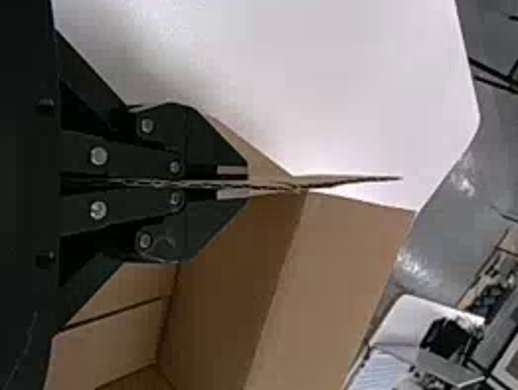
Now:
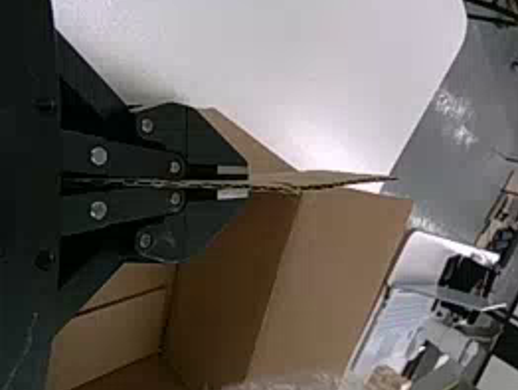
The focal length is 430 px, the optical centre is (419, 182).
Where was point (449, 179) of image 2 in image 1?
[445, 231]
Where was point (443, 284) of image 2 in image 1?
[425, 346]
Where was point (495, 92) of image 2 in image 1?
[501, 151]
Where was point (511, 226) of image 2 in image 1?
[500, 283]
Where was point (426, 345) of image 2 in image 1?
out of view
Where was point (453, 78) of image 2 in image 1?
hidden
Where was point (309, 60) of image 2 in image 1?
[327, 157]
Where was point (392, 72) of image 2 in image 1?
[402, 164]
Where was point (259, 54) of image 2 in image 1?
[283, 154]
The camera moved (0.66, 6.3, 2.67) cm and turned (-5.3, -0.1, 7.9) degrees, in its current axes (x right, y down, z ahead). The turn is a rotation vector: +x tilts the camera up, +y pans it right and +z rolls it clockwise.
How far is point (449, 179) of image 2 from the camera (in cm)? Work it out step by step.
Same point in image 1: (445, 231)
Lens distortion: small
Corrected for the turn = (445, 231) rotated by (5.3, 0.1, -7.9) degrees = (449, 187)
Parallax in y = 187 - 179 = 8 px, too small to triangulate
Estimated depth: about 318.9 cm
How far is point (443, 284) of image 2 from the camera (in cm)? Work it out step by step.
Same point in image 1: (425, 346)
Lens distortion: small
Corrected for the turn = (425, 346) rotated by (5.3, 0.1, -7.9) degrees = (445, 300)
Parallax in y = 300 - 284 = 16 px
Pixels from centre = 300 - 182 = 118 px
Depth = (focal length * move down - pixels from centre * move ahead) / parallax = (430 * 6.3 - 118 * 2.67) / 16 = (2709 - 315.06) / 16 = 2393.94 / 16 = 149.6 cm
